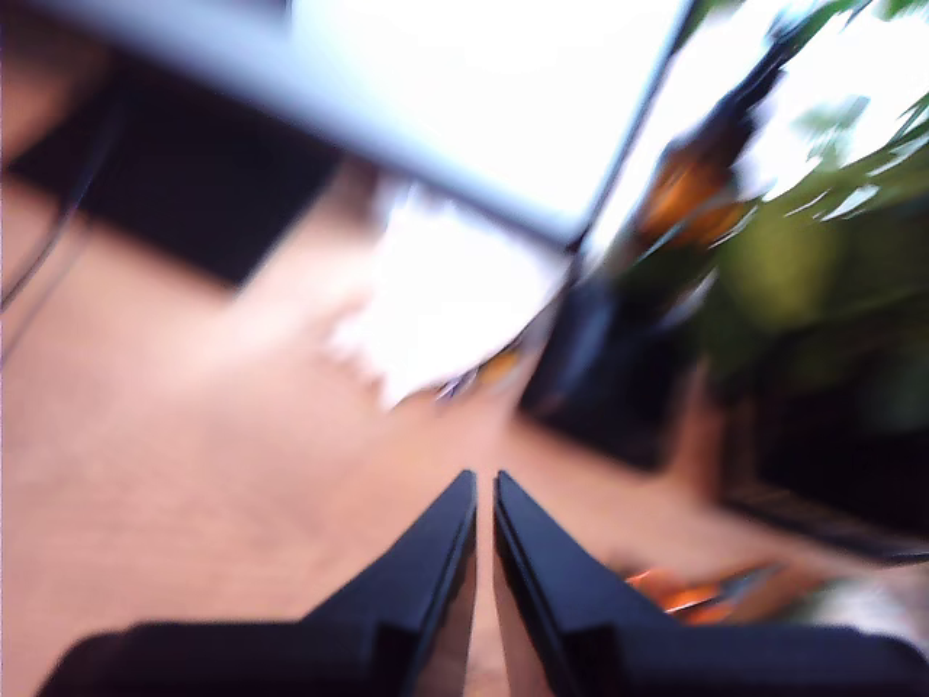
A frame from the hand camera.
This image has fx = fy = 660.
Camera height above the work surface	35.9 centimeters
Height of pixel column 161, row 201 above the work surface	0.0 centimeters
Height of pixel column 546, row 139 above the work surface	16.8 centimeters
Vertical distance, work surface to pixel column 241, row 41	15.2 centimeters
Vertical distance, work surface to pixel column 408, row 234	4.0 centimeters
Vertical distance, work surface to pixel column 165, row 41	13.5 centimeters
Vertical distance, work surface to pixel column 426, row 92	16.5 centimeters
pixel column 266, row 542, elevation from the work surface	0.0 centimeters
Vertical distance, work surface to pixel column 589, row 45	21.0 centimeters
